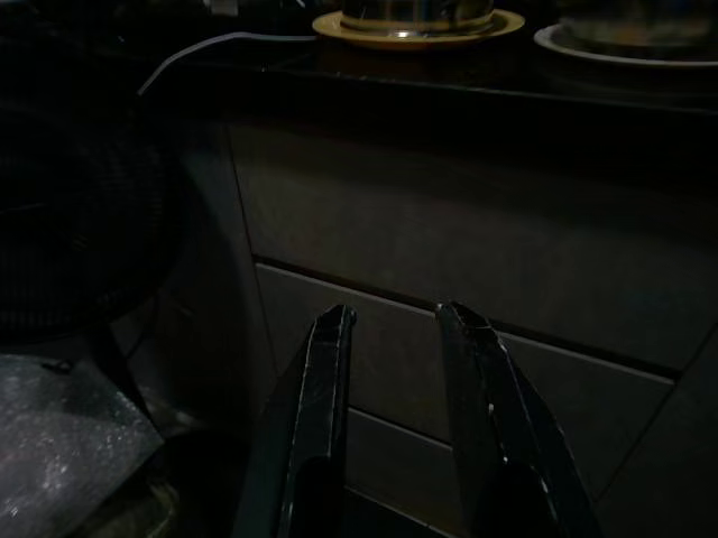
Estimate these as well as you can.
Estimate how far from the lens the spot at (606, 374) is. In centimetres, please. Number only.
44.7
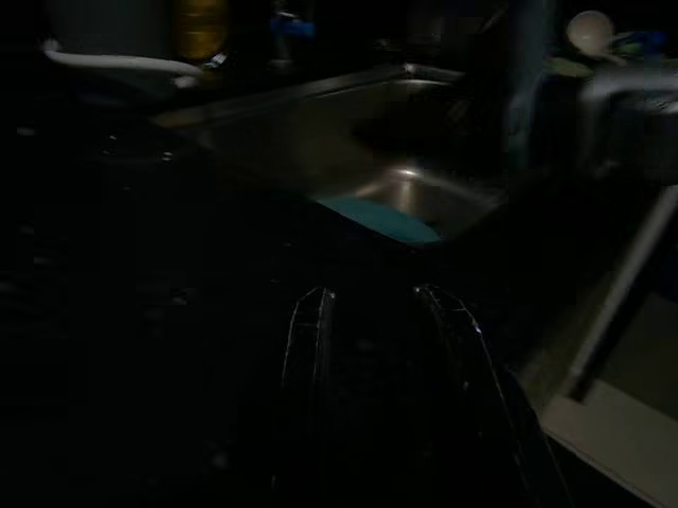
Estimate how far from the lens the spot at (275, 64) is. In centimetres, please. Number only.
62.5
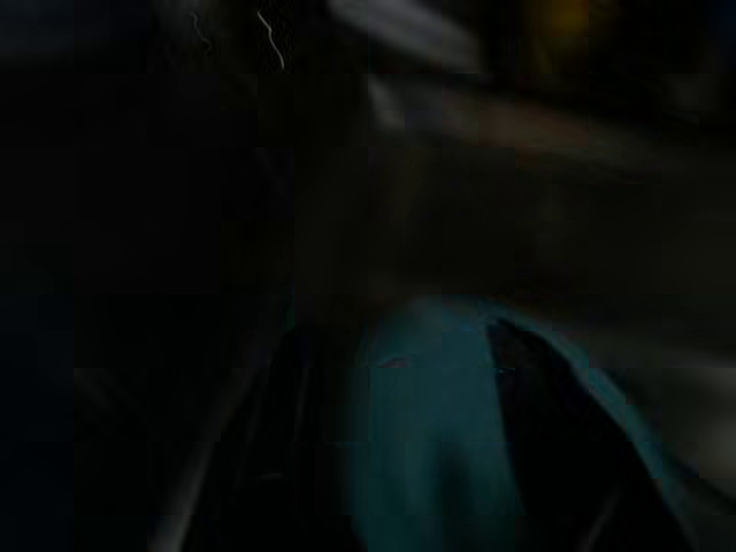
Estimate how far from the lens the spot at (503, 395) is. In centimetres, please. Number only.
9.6
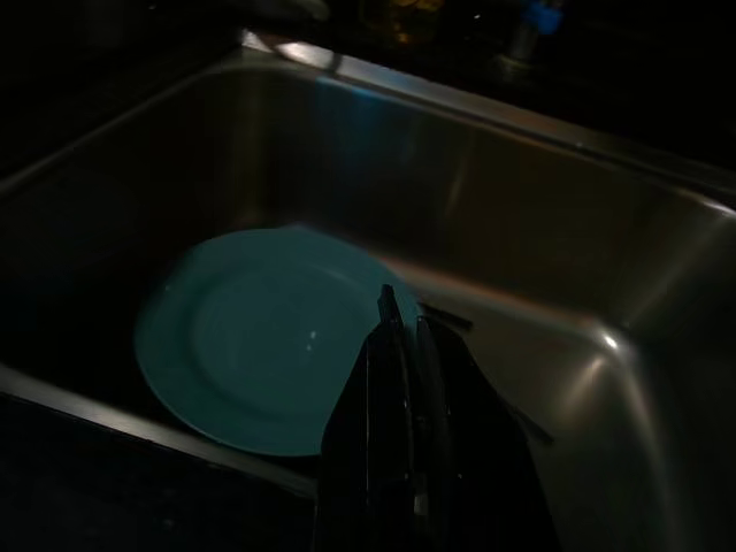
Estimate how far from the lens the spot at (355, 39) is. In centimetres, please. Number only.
41.2
